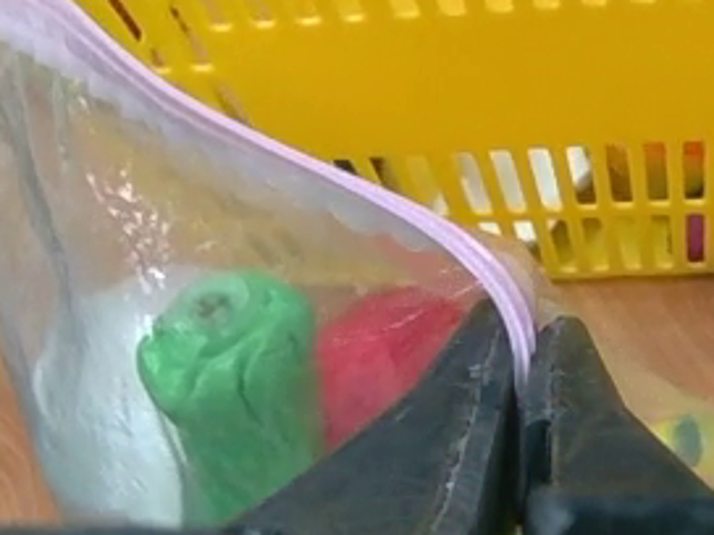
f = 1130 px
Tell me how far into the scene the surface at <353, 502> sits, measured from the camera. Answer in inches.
Its depth is about 3.4 inches.
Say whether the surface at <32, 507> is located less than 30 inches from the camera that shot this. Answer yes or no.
Yes
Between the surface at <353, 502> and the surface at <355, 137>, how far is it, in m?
0.354 meters or so.
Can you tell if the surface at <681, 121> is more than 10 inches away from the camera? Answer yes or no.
Yes
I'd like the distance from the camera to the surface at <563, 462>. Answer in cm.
Close to 9.1 centimeters.
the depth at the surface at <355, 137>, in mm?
Its depth is about 434 millimeters.
